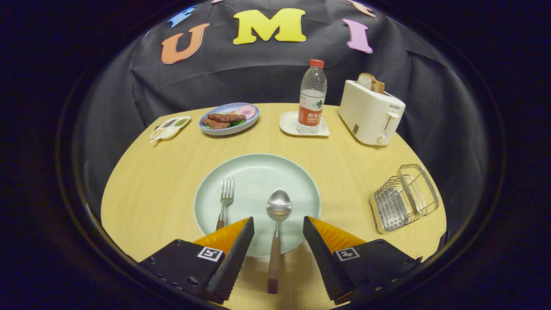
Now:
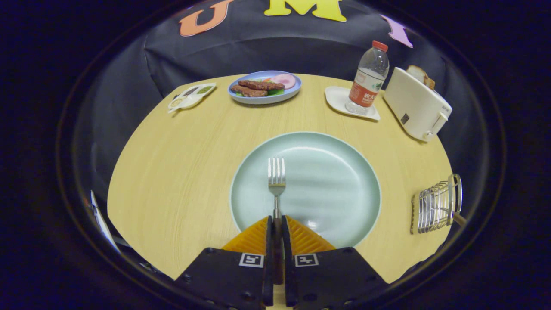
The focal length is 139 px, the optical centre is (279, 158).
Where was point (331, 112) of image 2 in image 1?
[283, 136]
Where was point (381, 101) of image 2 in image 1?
[337, 117]
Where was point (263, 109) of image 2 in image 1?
[226, 139]
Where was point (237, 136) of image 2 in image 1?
[204, 162]
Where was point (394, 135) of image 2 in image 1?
[345, 147]
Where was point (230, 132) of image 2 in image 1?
[199, 159]
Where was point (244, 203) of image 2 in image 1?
[206, 211]
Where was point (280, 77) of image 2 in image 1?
[243, 108]
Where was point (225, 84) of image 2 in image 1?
[198, 117]
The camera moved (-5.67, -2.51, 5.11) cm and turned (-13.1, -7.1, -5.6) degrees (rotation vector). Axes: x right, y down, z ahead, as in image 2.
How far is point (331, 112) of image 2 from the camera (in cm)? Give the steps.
Match in image 1: (283, 136)
Lens distortion: too large to triangulate
Depth ≈ 29.6 cm
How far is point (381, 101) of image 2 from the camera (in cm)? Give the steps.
Match in image 1: (337, 117)
Lens distortion: too large to triangulate
Depth ≈ 32.8 cm
